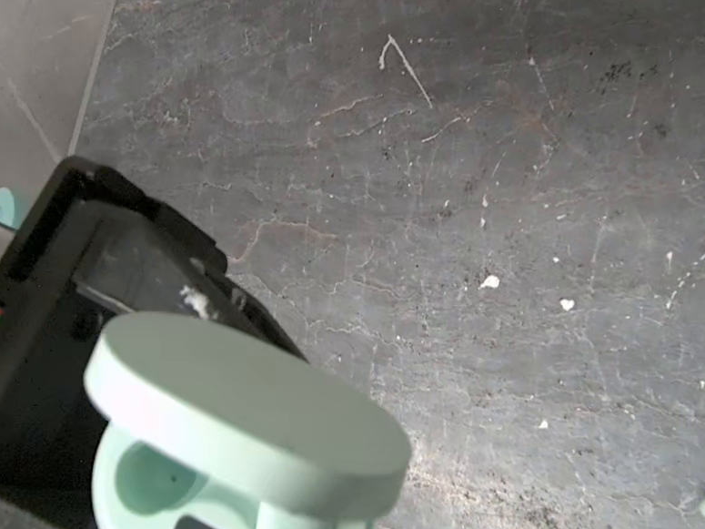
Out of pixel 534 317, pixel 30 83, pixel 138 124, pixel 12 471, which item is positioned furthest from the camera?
pixel 30 83

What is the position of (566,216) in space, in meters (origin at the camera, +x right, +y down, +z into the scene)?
(0.137, -0.029, 0.384)

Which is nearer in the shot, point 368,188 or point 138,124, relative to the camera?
point 368,188

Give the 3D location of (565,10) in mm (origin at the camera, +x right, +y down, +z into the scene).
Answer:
(142, -159, 392)

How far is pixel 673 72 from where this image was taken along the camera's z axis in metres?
0.355

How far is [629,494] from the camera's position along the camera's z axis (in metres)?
0.354

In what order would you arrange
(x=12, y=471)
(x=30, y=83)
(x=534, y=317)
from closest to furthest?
(x=12, y=471), (x=534, y=317), (x=30, y=83)

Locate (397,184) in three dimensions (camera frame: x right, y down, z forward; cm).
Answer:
(3.4, -5.6, 45.1)

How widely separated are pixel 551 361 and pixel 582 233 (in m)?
0.078

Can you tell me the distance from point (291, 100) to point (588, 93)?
242 millimetres

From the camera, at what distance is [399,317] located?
0.442 m

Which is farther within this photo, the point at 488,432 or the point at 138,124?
the point at 138,124

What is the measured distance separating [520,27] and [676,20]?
0.098 m

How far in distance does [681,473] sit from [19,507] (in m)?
0.333

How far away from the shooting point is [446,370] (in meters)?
0.420

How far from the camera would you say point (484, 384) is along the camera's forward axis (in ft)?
1.327

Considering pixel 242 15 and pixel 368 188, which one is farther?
pixel 242 15

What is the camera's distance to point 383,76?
0.464 m

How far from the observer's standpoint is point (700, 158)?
34.4 centimetres

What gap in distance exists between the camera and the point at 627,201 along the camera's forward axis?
36.4cm

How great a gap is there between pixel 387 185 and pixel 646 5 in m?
0.206

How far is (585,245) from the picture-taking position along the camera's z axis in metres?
0.376

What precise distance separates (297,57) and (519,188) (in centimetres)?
22.5
